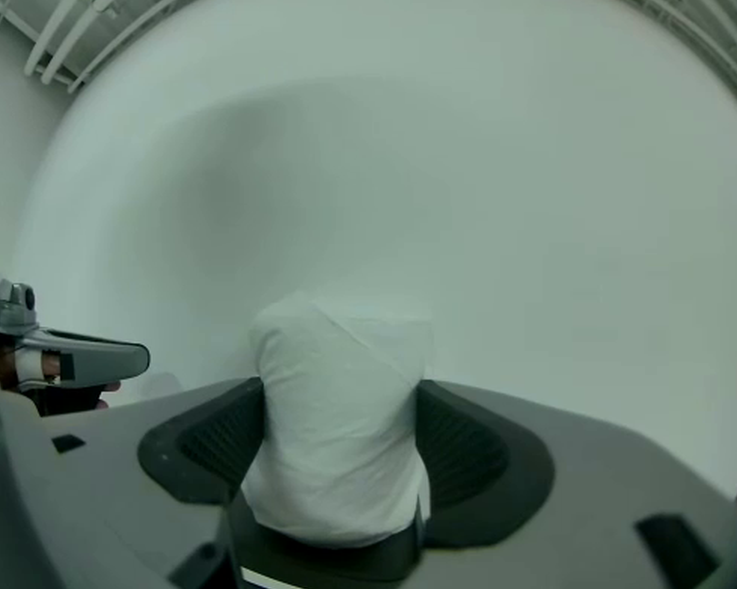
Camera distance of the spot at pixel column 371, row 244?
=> Roughly 17.0 cm
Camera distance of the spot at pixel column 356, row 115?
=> Roughly 18.2 cm
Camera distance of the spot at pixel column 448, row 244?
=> Roughly 16.7 cm
